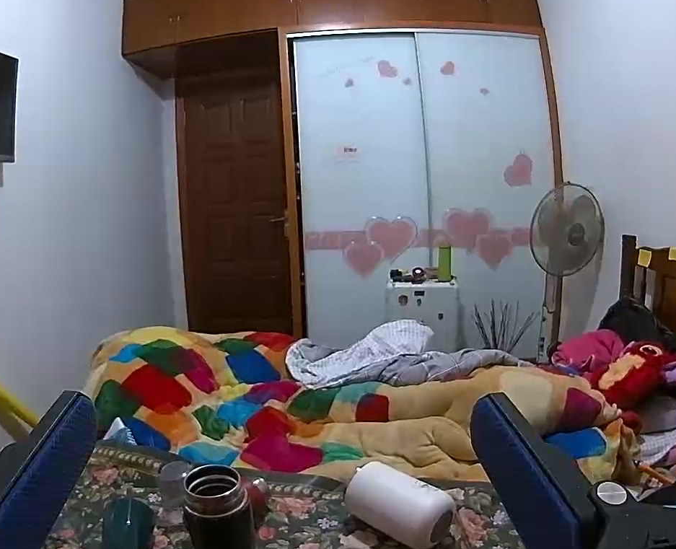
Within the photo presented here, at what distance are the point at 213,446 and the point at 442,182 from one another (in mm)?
1883

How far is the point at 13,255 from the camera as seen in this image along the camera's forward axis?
1437 millimetres

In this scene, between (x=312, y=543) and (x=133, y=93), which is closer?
(x=312, y=543)

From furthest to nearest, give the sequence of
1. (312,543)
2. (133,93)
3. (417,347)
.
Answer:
(133,93) → (417,347) → (312,543)

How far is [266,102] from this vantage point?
2902 mm

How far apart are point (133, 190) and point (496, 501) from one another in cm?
259.5

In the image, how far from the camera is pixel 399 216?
7.830ft

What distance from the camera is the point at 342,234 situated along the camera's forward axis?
2.425 meters

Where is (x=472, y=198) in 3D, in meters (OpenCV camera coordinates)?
(0.742, -0.411, 2.339)

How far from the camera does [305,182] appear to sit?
7.868 ft

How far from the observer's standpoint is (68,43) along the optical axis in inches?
67.10

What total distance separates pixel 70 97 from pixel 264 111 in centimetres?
140.5

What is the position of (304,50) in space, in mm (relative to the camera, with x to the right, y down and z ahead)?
(-157, -1261, 2287)

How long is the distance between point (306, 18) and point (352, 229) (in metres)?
1.228

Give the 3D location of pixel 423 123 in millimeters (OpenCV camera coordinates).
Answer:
(481, -815, 2303)

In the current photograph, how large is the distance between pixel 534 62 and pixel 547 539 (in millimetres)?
2707

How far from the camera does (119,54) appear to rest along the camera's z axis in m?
2.241

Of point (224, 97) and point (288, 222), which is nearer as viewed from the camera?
point (288, 222)

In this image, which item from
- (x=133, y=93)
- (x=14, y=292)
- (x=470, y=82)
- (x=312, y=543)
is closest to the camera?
(x=312, y=543)

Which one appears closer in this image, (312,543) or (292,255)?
(312,543)

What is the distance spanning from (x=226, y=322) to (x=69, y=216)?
4.932 ft

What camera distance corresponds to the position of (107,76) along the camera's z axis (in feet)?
6.995

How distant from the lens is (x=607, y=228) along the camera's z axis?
1813 millimetres
